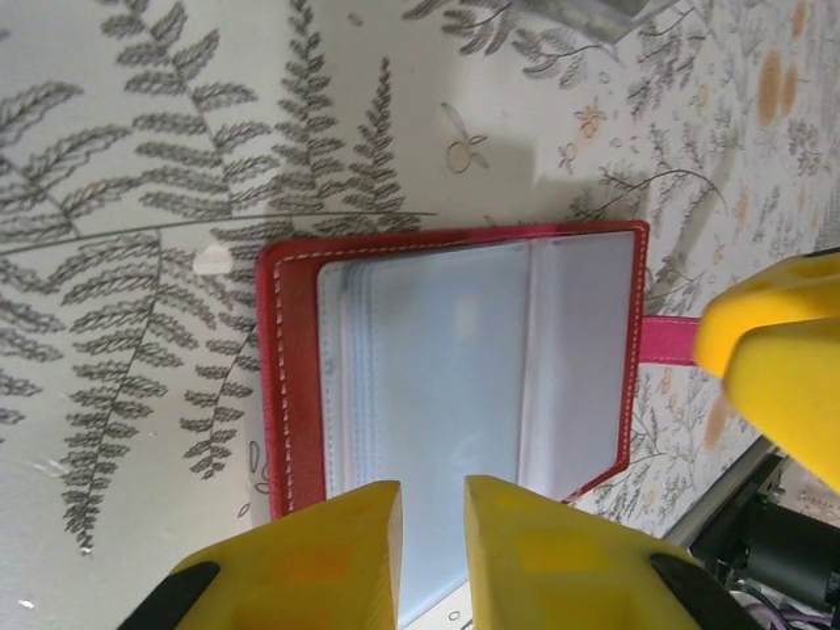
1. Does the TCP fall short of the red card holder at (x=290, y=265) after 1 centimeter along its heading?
Yes
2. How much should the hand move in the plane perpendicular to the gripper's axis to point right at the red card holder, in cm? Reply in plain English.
Needs 2.7 centimeters to the left and 3.8 centimeters up to point at the red card holder.
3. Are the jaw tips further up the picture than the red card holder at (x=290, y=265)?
No.
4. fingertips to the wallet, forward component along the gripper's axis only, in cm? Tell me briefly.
About 3.5 centimeters along the axis.
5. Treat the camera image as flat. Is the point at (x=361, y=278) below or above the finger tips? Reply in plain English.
The point at (x=361, y=278) appears above the finger tips in the camera image.
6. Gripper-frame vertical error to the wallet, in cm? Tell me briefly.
0.9 centimeters up in the wrist view.
